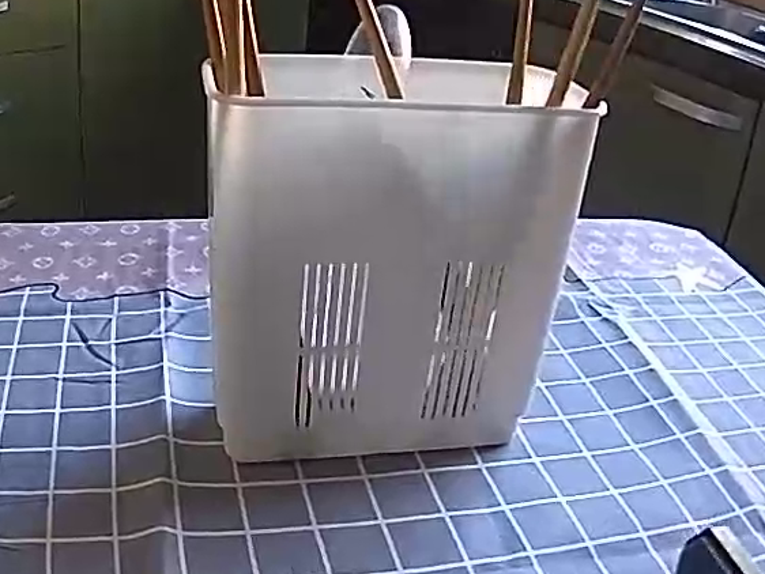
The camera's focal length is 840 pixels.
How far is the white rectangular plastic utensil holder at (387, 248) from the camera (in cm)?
32.2
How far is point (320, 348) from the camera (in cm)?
32.3
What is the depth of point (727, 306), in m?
0.51
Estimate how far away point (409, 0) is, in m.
1.36
